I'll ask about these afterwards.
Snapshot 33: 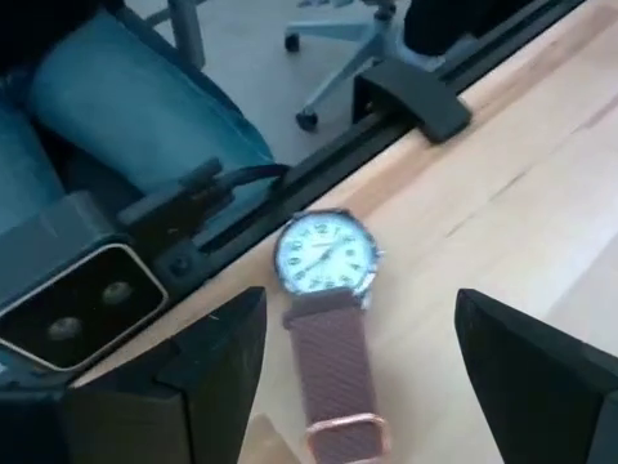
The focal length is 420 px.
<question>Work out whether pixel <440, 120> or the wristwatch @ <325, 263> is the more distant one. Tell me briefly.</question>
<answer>My answer is pixel <440, 120>.</answer>
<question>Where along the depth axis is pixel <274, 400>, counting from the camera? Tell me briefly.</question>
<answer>I'd say 150 mm.</answer>
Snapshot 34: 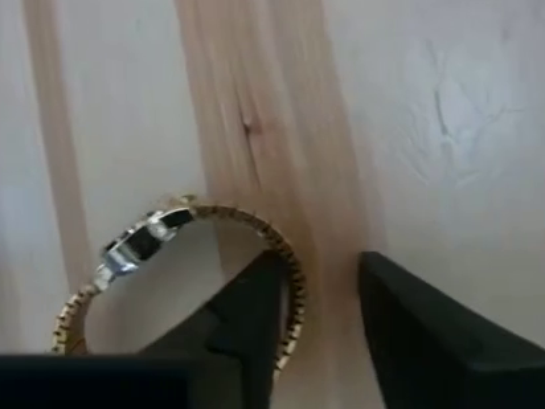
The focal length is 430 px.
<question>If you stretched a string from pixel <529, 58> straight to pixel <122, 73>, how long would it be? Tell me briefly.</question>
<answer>~98 mm</answer>
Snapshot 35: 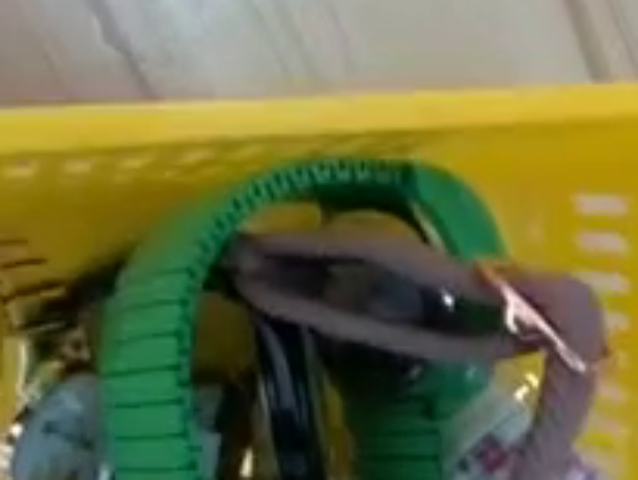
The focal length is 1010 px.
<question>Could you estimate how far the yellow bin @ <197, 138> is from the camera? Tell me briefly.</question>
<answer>Roughly 122 mm from the viewpoint.</answer>
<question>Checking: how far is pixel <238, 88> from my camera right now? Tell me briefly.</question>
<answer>181 mm from the camera.</answer>
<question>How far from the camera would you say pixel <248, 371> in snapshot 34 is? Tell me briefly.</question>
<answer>It's roughly 62 mm from the lens.</answer>
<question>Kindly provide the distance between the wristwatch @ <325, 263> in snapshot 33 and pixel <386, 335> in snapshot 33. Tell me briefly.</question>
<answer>approx 36 mm</answer>
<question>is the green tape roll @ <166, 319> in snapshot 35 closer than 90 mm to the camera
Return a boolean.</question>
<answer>false</answer>
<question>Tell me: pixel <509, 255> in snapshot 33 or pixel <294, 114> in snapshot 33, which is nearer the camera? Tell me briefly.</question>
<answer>Pixel <509, 255> in snapshot 33 is closer.</answer>
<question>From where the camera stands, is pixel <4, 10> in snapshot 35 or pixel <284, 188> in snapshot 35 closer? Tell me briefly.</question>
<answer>Pixel <284, 188> in snapshot 35.</answer>
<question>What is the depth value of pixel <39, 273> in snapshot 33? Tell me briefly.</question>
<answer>Looks like 124 mm.</answer>
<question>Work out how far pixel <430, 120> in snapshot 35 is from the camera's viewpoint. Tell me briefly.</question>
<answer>Roughly 129 mm from the viewpoint.</answer>
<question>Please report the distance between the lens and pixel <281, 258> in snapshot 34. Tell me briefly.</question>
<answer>Estimated at 102 mm.</answer>
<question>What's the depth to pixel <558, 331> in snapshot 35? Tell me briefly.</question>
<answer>The depth is 126 mm.</answer>
